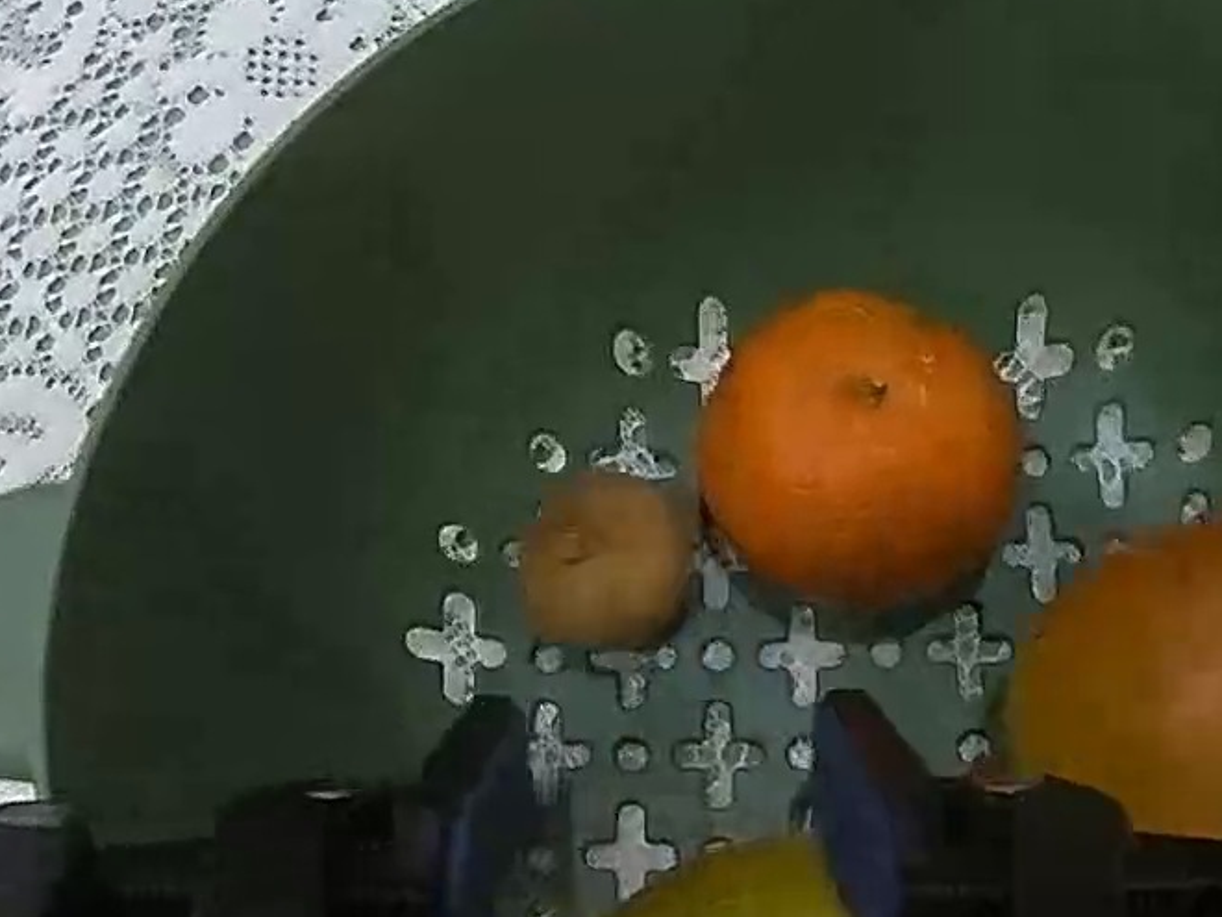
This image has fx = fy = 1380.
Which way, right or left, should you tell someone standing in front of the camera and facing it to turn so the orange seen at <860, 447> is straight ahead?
left
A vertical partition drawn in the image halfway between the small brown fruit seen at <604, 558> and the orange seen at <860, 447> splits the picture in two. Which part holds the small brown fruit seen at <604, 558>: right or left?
left
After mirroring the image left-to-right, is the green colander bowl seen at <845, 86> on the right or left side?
left
